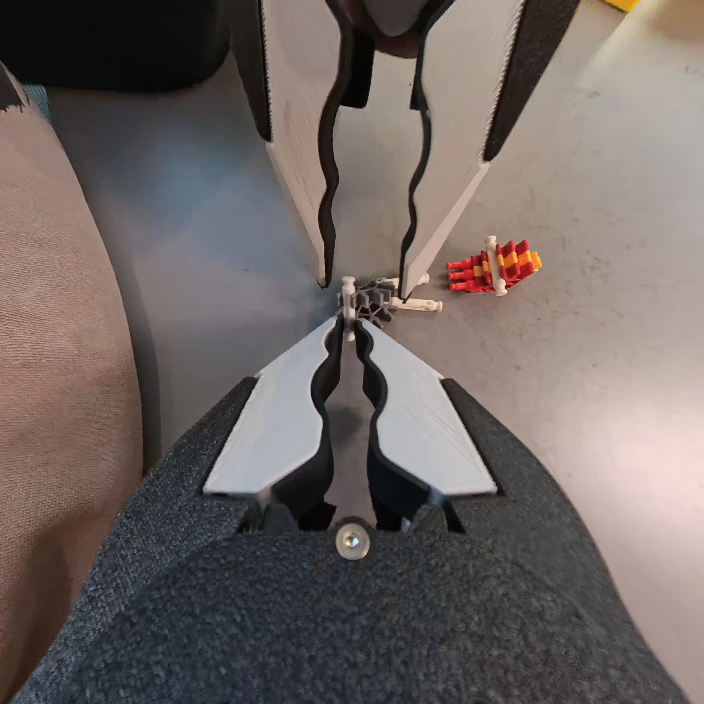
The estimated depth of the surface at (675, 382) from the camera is 16.9cm.
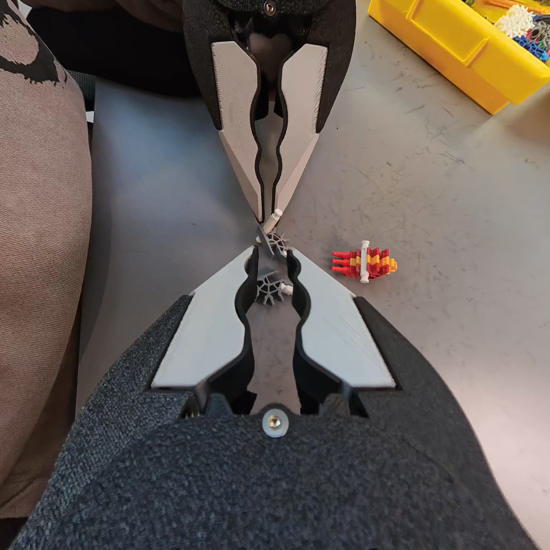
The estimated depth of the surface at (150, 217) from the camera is 18.4cm.
